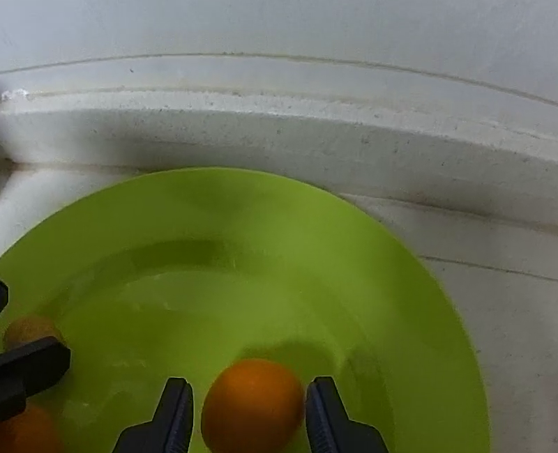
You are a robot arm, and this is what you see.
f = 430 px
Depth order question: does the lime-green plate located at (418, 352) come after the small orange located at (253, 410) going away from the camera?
yep
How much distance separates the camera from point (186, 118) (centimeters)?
18.8 centimeters, roughly.
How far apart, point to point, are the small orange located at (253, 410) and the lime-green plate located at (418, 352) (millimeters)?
Close to 67 millimeters.
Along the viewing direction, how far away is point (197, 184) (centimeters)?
It's 18.6 centimeters away.
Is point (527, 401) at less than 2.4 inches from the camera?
nope
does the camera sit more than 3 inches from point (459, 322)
yep
